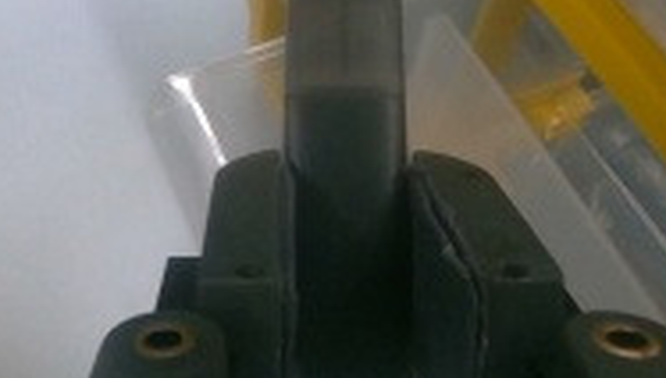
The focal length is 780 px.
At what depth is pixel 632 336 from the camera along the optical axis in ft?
0.236

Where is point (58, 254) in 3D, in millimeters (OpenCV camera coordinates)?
(-131, 31, 360)

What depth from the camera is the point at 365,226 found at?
3.81 inches

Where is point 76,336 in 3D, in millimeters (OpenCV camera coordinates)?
(-115, 66, 342)

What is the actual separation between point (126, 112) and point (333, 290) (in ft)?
1.088

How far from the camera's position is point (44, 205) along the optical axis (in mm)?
372

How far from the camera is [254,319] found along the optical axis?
0.073 metres

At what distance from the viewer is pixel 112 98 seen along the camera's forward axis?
1.344 ft

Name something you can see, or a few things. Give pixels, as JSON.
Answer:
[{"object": "dark grey block", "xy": [343, 80]}, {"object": "drawer", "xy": [219, 123]}]

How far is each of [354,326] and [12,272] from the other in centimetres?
29.9

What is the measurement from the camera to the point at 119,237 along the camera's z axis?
36.9cm

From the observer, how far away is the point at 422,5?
200 millimetres

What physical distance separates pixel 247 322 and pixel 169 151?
334mm

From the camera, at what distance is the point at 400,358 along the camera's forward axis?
98 millimetres
